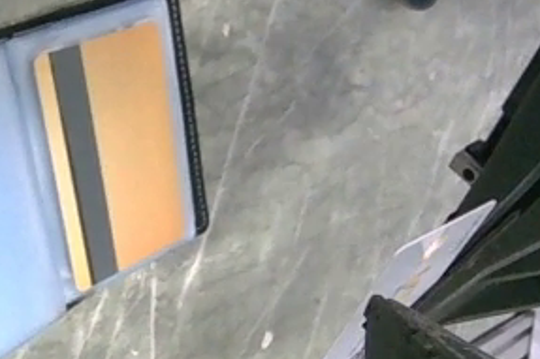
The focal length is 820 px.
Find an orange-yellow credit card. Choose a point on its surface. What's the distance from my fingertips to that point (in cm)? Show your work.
Where the fingertips would meet: pixel (126, 311), depth ≈ 14.9 cm
Orange-yellow credit card: pixel (104, 79), depth ≈ 27.7 cm
Forward = object depth - fingertip depth = 27.7 - 14.9 = 12.8 cm
Right of the fingertips ≈ -1.3 cm
Down from the fingertips ≈ -6.4 cm
Distance = sqrt(forward^2 + right^2 + down^2) = sqrt(12.8^2 + (-1.3)^2 + (-6.4)^2) = 14.4 cm
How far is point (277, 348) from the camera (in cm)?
42.7
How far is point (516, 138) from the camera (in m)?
0.280
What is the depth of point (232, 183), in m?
0.371
